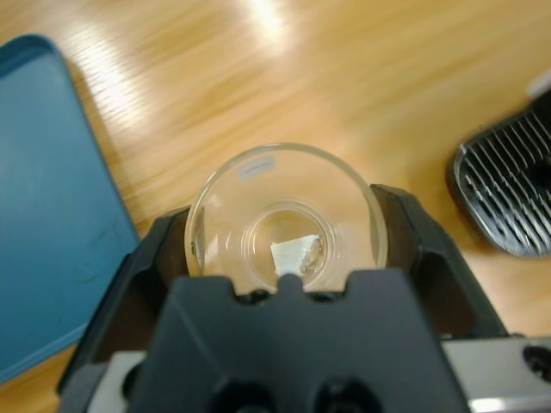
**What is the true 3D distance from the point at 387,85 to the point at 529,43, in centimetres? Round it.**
12 centimetres

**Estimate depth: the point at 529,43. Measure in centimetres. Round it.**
19 centimetres

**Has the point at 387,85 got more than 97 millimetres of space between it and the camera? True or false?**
true

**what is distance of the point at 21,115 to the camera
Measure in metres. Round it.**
0.19 metres

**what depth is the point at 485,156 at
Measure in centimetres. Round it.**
15 centimetres

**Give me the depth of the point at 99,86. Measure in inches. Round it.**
8 inches

